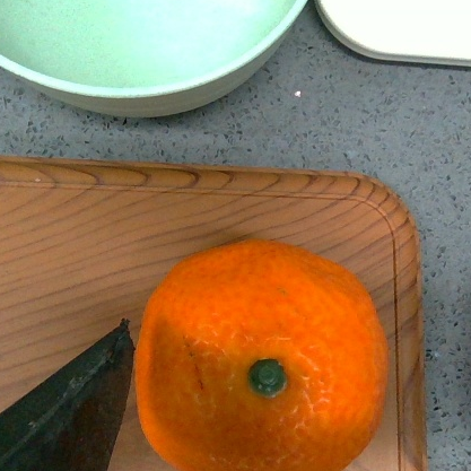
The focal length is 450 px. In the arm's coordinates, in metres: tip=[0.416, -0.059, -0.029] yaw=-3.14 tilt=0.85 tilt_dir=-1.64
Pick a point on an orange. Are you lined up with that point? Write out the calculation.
Orange: pixel (263, 369)
Spot straight below the gripper: (317, 347)
Offset right in the picture ~ -0.012 m
Offset up in the picture ~ -0.006 m
Picture right, in the arm's axes = (cos(yaw), sin(yaw)) = (cos(-3.14), sin(-3.14)) = (-1.000, -0.002)
Picture up, in the arm's axes = (-sin(yaw), cos(yaw)) = (0.002, -1.000)
Move = offset right * picture right + offset up * picture up = -0.012 * (-1.000, -0.002) + (-0.006) * (0.002, -1.000) = (0.012, 0.006) m
Target = tip + move = (0.416, -0.059) + (0.012, 0.006) = (0.428, -0.053) m
Length of the move = sqrt(0.012**2 + 0.006**2) = 0.013 m
Lined up (within 0.02 m)? 0.013 < 0.02, so yes
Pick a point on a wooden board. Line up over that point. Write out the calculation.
Wooden board: pixel (26, 244)
Spot straight below the gripper: (317, 347)
Offset right in the picture ~ -0.099 m
Offset up in the picture ~ 0.043 m
Picture right, in the arm's axes = (cos(yaw), sin(yaw)) = (cos(-3.14), sin(-3.14)) = (-1.000, -0.002)
Picture up, in the arm's axes = (-sin(yaw), cos(yaw)) = (0.002, -1.000)
Move = offset right * picture right + offset up * picture up = -0.099 * (-1.000, -0.002) + 0.043 * (0.002, -1.000) = (0.099, -0.043) m
Target = tip + move = (0.416, -0.059) + (0.099, -0.043) = (0.515, -0.102) m
Length of the move = sqrt(0.099**2 + (-0.043)**2) = 0.108 m
Lined up before the move (within 0.02 m)? 0.108 >= 0.02, so no
